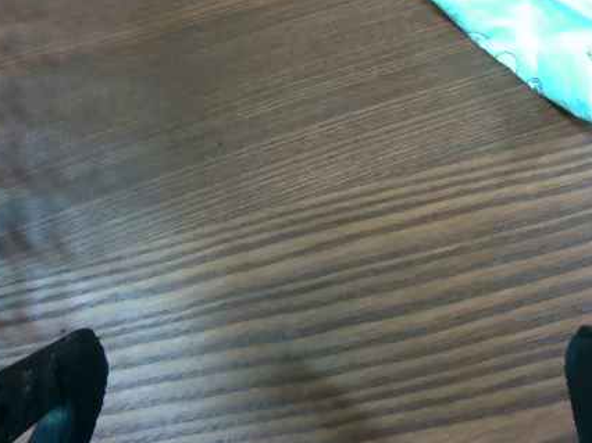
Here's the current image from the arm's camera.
(1) The pale turquoise plastic wipes packet at x=574, y=18 — how much sideways and how much up or down to line up?
Solution: Approximately 3.7 in to the right and 2.2 in up.
(2) Tell me the distance between the camera and the pale turquoise plastic wipes packet at x=574, y=18.
Solution: I'd say 7.0 in.
